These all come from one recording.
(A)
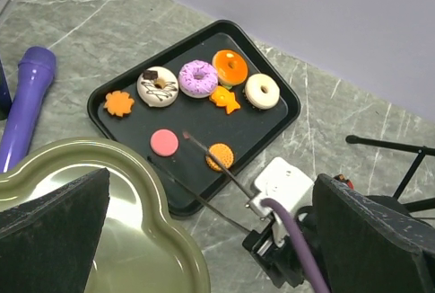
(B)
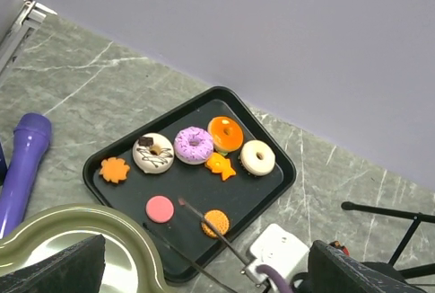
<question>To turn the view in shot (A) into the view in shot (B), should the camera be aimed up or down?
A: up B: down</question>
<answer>A</answer>
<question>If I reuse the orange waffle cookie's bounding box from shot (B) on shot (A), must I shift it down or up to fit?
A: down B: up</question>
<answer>B</answer>
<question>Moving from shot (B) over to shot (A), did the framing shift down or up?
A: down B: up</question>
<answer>A</answer>
